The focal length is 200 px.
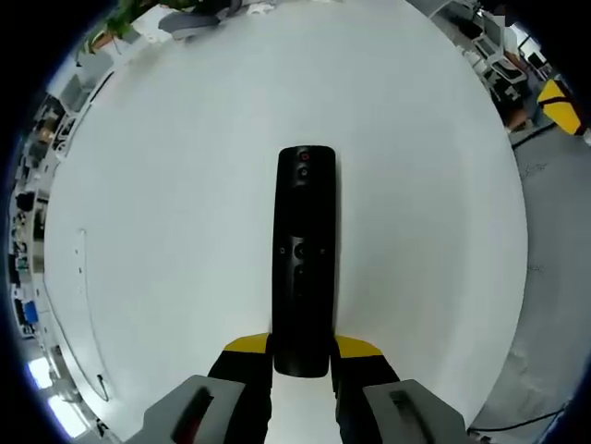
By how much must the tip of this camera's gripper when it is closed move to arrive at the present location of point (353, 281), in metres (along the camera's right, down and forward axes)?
(0.033, -0.023, -0.002)

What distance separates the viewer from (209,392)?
0.045 meters

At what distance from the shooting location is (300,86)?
131 millimetres

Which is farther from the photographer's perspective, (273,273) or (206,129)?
(206,129)

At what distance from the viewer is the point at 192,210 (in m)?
0.129

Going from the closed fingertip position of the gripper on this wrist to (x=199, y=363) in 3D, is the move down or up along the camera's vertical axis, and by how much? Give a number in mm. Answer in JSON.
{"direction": "down", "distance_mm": 56}

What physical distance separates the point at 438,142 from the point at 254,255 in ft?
0.573

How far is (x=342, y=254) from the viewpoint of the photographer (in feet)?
0.405

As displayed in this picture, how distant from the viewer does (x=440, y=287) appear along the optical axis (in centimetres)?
11.9

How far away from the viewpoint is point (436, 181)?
0.123 meters

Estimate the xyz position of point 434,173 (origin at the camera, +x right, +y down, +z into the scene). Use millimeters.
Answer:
(101, -51, 123)

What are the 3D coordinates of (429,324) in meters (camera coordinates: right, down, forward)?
(0.095, 0.066, 0.118)

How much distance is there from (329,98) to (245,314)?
0.587ft

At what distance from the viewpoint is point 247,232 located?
0.127 meters

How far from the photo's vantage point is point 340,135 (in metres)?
0.128

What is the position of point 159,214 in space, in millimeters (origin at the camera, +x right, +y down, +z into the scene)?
(-125, -21, 131)

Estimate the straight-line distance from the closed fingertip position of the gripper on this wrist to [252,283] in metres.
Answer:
0.039

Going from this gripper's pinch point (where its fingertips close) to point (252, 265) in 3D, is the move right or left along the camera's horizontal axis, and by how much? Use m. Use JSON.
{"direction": "left", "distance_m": 0.033}

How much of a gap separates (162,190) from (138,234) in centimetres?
4.9

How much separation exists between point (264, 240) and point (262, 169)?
49mm

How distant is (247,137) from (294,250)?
0.095 meters

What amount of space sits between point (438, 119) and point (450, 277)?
0.142 meters

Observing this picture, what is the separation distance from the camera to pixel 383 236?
0.404 feet
